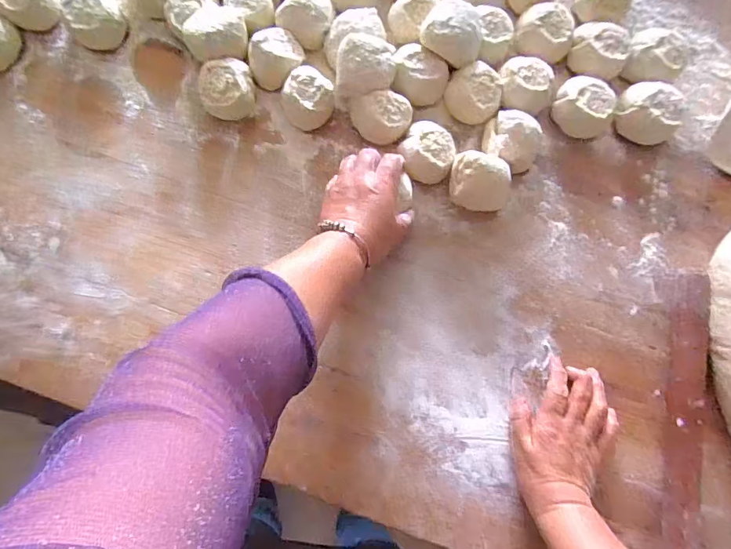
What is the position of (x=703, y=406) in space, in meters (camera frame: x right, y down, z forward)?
(0.355, 0.139, 0.466)

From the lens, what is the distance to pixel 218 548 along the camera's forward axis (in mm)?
194

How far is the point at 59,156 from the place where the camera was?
0.54 meters

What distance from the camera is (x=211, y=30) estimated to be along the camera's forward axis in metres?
0.50

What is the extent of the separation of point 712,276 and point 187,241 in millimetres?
607

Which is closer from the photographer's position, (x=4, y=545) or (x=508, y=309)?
(x=4, y=545)

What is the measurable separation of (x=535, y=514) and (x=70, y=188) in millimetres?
630

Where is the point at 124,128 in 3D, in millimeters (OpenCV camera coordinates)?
(-298, -181, 549)

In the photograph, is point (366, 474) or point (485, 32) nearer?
point (366, 474)

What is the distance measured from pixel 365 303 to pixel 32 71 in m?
0.51

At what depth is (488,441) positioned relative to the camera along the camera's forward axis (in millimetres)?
496

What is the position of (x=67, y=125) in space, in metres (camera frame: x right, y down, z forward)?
(-0.366, -0.183, 0.545)

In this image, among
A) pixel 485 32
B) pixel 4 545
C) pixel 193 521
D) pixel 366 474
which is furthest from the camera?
pixel 485 32

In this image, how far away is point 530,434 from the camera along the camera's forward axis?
0.47m

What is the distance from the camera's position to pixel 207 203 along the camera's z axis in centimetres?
53.7

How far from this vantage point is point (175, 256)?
529 mm

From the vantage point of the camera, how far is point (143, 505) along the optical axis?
0.18 meters

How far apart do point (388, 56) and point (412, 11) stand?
0.261 ft

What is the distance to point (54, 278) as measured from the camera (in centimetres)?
51.5

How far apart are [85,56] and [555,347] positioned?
0.68 m

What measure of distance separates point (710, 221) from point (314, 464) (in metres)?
0.54

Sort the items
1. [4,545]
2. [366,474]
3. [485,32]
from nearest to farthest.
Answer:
[4,545] < [366,474] < [485,32]

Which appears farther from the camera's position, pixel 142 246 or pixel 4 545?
pixel 142 246
